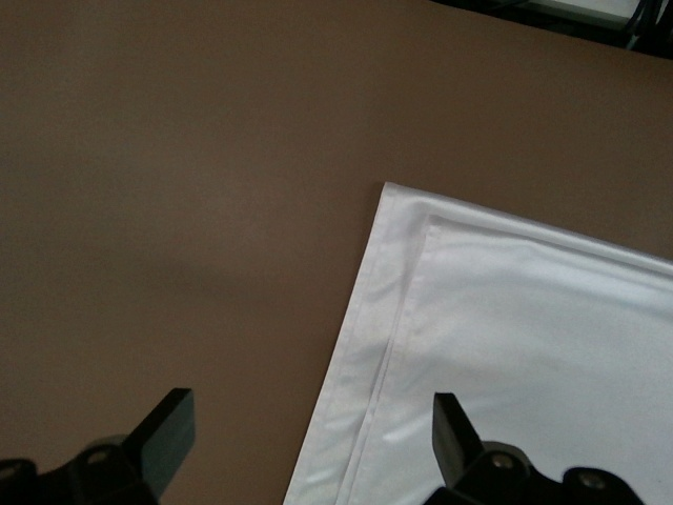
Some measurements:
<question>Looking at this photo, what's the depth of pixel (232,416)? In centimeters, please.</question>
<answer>That's 35.1 centimeters.</answer>
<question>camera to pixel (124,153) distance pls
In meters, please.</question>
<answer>It's 0.350 meters away.</answer>
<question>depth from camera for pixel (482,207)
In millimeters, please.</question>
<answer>Its depth is about 335 millimeters.</answer>
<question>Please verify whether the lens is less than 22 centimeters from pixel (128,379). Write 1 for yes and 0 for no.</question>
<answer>0</answer>
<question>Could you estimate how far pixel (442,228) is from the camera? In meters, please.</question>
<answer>The camera is 0.337 meters from pixel (442,228).</answer>
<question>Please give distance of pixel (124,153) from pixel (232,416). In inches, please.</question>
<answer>I get 9.7 inches.</answer>
